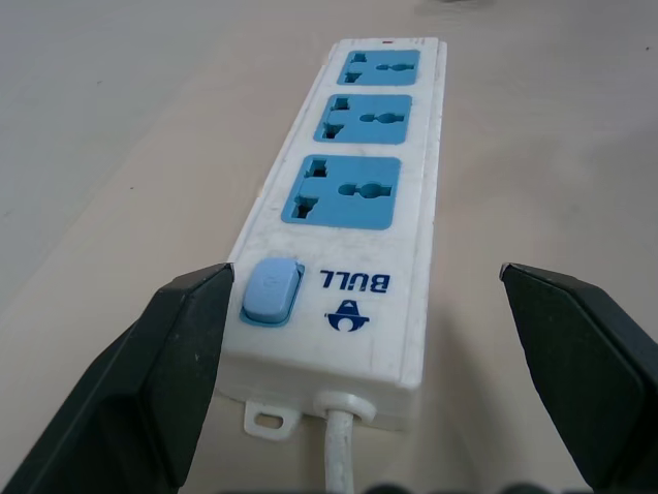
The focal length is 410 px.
the surface at (151, 435) or the surface at (0, 251) in front: the surface at (151, 435)
farther one between the surface at (298, 122) and the surface at (272, 406): the surface at (298, 122)
the surface at (414, 370) range from camera: 0.087 meters
range to the surface at (264, 446): 0.107 meters
